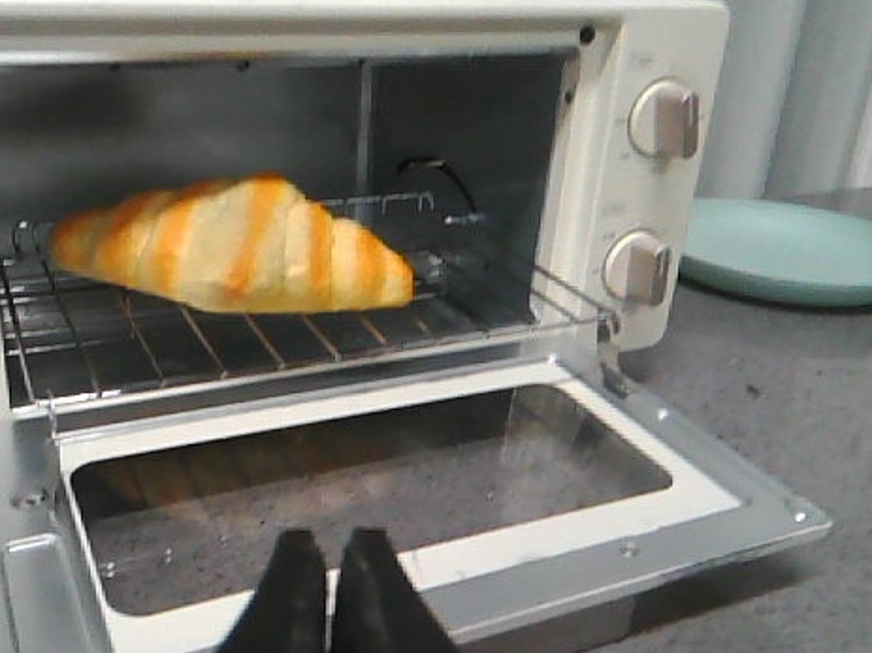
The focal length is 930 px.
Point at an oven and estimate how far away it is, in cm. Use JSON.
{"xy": [509, 127], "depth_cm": 47.2}
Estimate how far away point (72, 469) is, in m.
0.353
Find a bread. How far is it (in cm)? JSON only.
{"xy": [221, 243], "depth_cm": 35.8}
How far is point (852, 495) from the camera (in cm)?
41.9
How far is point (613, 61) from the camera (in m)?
0.410
